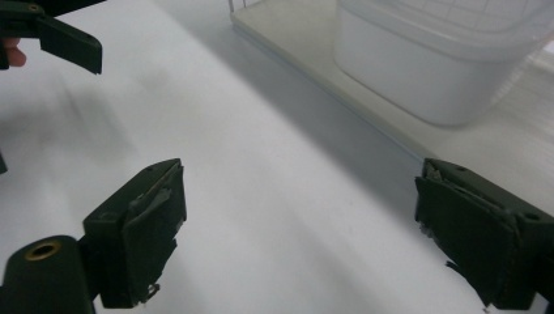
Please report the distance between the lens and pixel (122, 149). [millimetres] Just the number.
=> 218
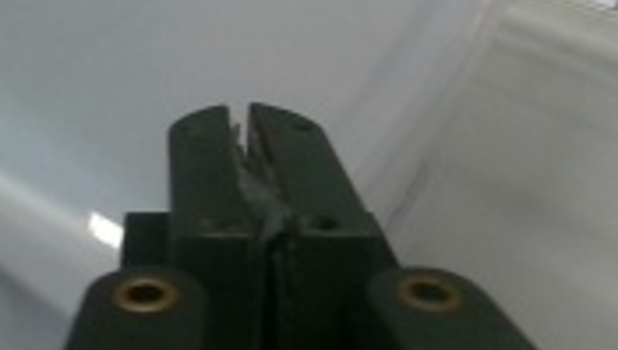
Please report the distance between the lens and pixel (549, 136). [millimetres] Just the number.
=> 234
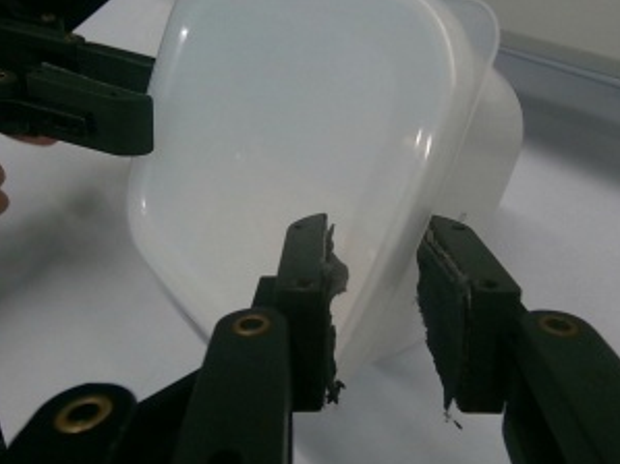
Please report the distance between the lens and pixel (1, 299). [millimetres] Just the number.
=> 278
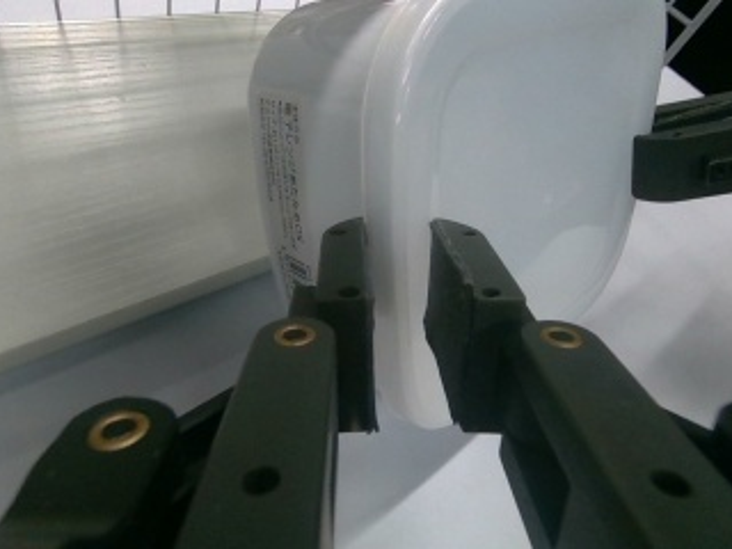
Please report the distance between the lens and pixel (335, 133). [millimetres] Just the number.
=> 112
